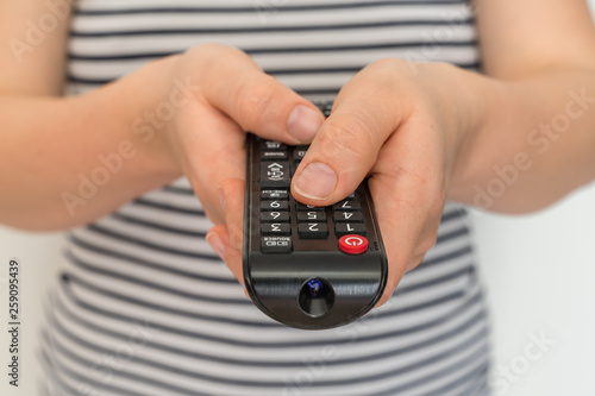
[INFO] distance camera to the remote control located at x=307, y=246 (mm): 344
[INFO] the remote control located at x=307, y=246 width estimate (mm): 50
